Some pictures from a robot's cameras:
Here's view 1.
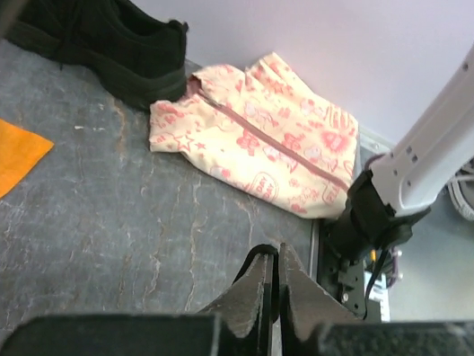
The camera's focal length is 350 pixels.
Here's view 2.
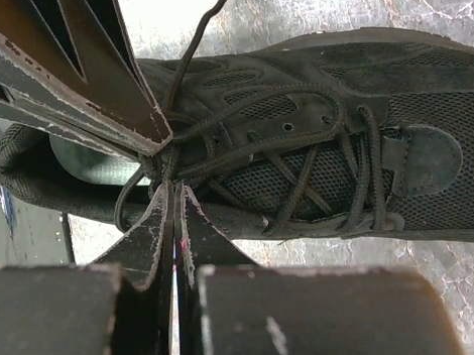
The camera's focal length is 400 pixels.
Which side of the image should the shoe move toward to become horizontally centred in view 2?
left
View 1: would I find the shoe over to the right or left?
left
